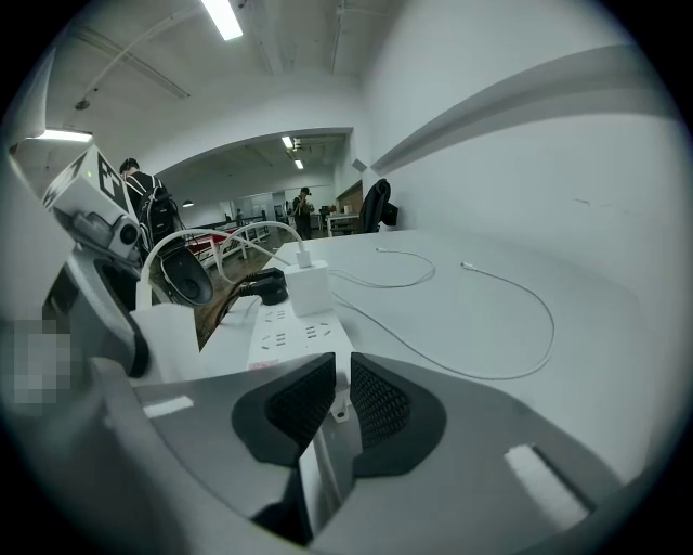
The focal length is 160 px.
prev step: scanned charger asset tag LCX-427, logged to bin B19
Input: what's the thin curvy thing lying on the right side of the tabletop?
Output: a white cable
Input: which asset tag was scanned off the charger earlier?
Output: LCX-427
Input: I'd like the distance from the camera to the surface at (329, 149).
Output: 14.2 ft.
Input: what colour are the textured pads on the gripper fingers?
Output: The finger pads are black.
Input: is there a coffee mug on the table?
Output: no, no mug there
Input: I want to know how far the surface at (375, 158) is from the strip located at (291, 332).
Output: 7.8 ft.
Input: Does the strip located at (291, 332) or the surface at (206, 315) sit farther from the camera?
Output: The surface at (206, 315).
